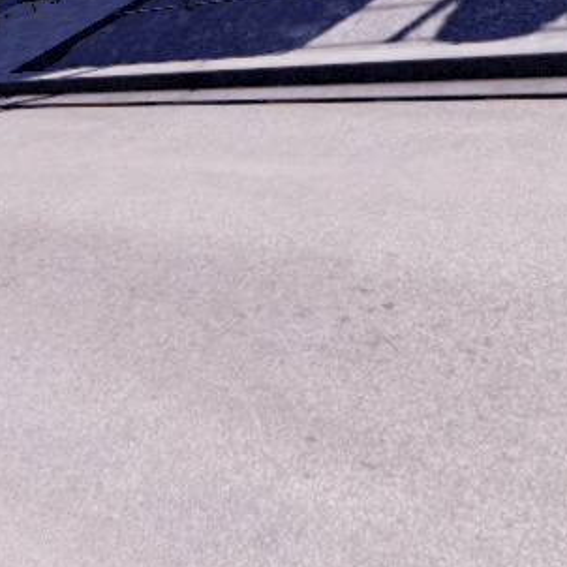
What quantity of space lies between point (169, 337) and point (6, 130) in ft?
18.7

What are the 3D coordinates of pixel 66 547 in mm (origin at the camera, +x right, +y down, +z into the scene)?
(-1101, 1317, 2987)

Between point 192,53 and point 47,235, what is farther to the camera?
point 192,53

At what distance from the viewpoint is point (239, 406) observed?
3490 millimetres

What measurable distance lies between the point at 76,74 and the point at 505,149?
6276mm

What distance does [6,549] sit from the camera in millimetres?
3033

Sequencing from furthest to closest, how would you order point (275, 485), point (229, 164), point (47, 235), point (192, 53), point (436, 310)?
point (192, 53) → point (229, 164) → point (47, 235) → point (436, 310) → point (275, 485)

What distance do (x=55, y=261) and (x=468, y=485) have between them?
12.4 feet

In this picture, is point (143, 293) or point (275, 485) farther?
point (143, 293)

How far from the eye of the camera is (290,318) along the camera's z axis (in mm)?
3990

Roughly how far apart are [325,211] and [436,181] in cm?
92

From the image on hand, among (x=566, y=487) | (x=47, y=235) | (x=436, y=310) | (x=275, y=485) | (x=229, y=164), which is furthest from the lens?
(x=229, y=164)

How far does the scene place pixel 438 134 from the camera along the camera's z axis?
18.1ft

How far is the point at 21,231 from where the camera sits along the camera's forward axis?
18.6ft

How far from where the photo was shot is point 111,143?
22.7 feet

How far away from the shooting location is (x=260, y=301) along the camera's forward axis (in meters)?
4.18

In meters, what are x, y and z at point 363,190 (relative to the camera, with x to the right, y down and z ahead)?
(0.64, -0.78, 5.03)

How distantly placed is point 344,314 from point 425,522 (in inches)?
57.0

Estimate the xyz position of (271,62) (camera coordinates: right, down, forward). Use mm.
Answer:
(-175, -2648, 7078)

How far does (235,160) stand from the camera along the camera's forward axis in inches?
233

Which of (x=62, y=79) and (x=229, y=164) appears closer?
(x=229, y=164)

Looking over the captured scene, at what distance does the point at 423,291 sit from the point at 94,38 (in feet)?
30.5

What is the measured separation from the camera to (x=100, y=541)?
2.98 meters
